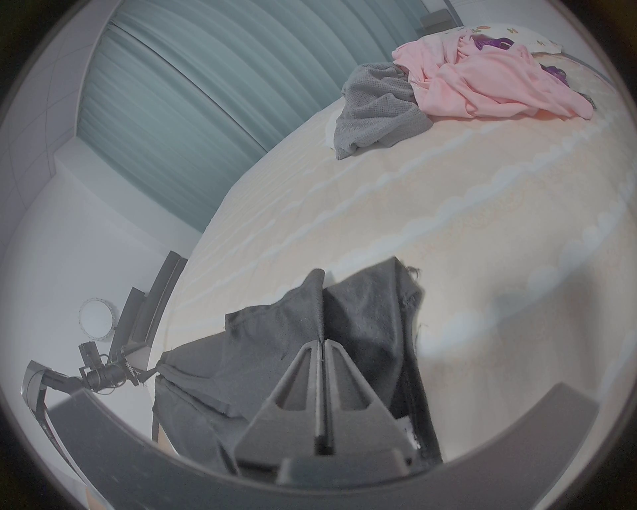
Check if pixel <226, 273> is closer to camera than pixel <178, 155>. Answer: Yes
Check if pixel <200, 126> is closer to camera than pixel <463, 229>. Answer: No
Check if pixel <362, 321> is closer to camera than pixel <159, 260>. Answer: Yes
